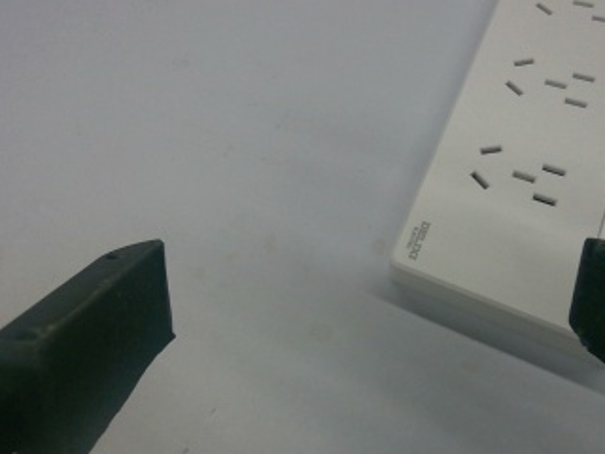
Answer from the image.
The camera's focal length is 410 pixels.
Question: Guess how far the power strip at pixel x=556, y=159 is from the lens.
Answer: approximately 5.7 in

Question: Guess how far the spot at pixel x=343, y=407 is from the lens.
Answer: approximately 6.0 in

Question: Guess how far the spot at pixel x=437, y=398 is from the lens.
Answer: approximately 5.8 in

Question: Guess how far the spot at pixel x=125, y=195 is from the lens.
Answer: approximately 8.2 in

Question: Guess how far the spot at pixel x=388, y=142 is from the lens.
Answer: approximately 7.5 in

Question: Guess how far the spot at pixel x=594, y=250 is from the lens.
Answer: approximately 3.1 in

